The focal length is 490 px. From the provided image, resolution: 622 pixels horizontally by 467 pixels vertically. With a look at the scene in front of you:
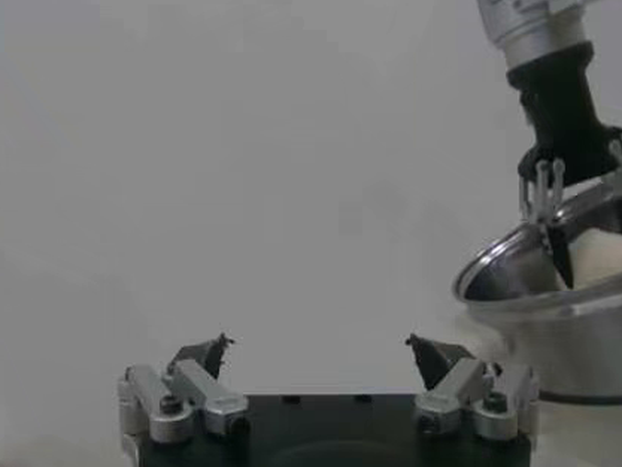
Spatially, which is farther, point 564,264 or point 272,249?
point 272,249

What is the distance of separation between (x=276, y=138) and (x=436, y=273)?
0.254 meters

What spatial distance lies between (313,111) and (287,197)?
0.351ft

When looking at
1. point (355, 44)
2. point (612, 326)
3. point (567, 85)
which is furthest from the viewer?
point (355, 44)

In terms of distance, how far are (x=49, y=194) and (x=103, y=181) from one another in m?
0.071

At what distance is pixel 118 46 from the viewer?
0.572 meters

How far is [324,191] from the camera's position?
593mm

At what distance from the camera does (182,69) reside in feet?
1.887

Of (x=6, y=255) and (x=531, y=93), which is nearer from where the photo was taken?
(x=531, y=93)

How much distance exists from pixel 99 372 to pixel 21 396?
0.359 ft

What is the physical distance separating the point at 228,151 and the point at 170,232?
122mm

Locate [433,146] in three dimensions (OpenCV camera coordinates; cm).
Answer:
(14.4, -10.2, 58.5)

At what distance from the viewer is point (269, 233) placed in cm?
59.8

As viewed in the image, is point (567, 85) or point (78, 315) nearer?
point (567, 85)

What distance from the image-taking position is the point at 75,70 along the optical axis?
575 mm

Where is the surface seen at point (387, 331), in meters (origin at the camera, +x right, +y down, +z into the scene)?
(0.094, 0.122, 0.616)

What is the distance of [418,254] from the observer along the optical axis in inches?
23.72

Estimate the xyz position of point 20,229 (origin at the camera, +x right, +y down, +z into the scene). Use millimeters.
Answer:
(-364, -6, 597)

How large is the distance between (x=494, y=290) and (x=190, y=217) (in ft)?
1.162

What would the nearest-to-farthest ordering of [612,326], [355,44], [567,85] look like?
[612,326], [567,85], [355,44]

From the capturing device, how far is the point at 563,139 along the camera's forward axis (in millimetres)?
397

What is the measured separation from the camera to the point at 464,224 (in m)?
0.596

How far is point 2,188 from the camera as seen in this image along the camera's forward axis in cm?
59.1
